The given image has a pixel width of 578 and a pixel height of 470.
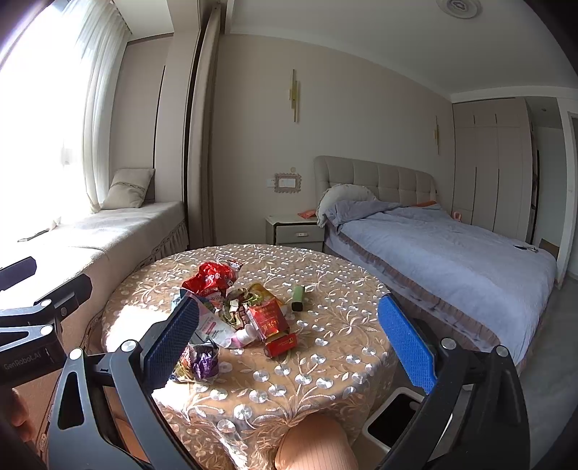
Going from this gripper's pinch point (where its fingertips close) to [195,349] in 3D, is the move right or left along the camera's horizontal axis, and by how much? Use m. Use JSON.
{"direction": "left", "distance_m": 0.124}

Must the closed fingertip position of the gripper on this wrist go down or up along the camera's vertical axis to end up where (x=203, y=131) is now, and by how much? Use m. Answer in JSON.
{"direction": "up", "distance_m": 0.847}

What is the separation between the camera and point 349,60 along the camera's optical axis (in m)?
1.966

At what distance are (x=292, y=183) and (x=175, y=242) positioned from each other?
52.67 inches

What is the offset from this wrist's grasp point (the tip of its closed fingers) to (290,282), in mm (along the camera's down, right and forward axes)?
(85, 5, 472)

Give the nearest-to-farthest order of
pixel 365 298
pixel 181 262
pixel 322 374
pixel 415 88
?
pixel 322 374 → pixel 365 298 → pixel 181 262 → pixel 415 88

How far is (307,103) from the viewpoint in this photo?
2001 mm

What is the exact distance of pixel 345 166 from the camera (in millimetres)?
2212

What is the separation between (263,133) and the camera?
197.6 cm

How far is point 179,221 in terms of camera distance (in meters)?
1.383

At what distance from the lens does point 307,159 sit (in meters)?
2.160

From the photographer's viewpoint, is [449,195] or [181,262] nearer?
[181,262]

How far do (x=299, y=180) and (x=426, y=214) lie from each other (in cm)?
146.6

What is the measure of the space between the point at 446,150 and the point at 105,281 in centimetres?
401.4

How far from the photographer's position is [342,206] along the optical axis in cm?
183.8

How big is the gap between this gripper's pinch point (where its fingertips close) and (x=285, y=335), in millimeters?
237

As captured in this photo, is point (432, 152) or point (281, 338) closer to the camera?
point (281, 338)

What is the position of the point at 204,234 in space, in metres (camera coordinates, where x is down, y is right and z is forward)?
(-0.031, -0.667, 1.678)

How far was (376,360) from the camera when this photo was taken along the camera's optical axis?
30.6 centimetres

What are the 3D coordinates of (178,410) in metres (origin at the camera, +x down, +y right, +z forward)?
(0.231, -0.147, 0.202)

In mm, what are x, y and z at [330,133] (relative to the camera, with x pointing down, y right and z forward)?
(-1107, 445, 2152)

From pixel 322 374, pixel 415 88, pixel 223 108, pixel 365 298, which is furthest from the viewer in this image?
pixel 415 88

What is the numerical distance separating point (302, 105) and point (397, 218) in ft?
4.782

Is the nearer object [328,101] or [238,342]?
[238,342]

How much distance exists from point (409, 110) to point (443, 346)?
329.1 centimetres

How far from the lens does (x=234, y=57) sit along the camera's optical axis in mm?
1662

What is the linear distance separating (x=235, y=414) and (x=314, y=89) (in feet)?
8.360
